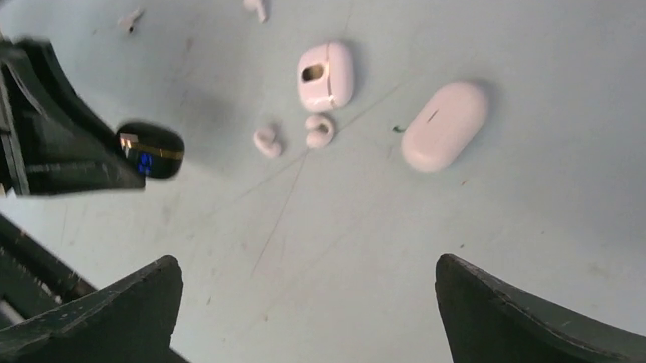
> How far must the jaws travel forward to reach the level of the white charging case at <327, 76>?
20.8 centimetres
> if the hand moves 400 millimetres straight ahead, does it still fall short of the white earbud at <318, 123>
no
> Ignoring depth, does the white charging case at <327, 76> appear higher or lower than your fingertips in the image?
higher
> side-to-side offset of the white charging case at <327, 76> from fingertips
right by 1.5 centimetres
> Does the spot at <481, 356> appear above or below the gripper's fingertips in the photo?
below
